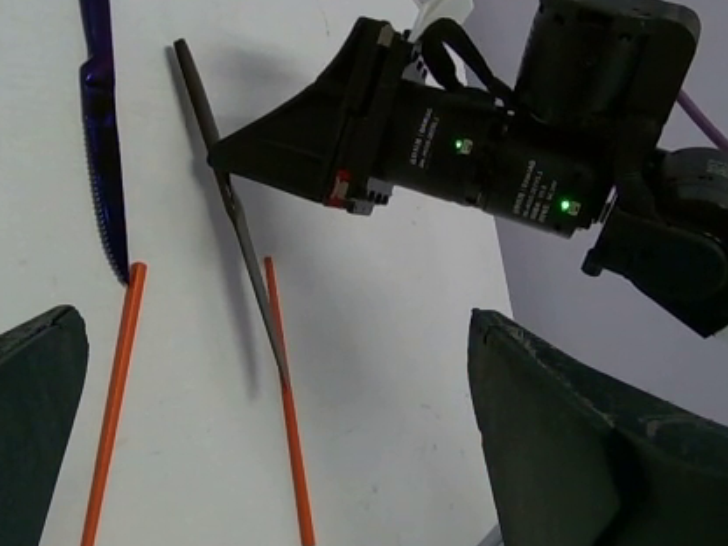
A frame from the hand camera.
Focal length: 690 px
Relative to the camera, is the point at x=412, y=216 nearer than the point at x=189, y=539? (yes/no)
No
Under 30 cm from the camera, the point at x=448, y=536? (yes/no)
No
Find the distance between the point at x=525, y=345 and the camera. Use centimeters. A rough figure will do. Just the number.
12
Based on this photo, what's the distance between the point at x=147, y=321 and the point at x=175, y=244 in centimeters? A rough figure will do. Just the number.
5
Of the two, the point at x=723, y=350 and the point at x=175, y=244, which one is farther back?
point at x=723, y=350
How far does the camera sit from the point at x=147, y=321 in centimeters? A rough figure will do. Just the number.
36
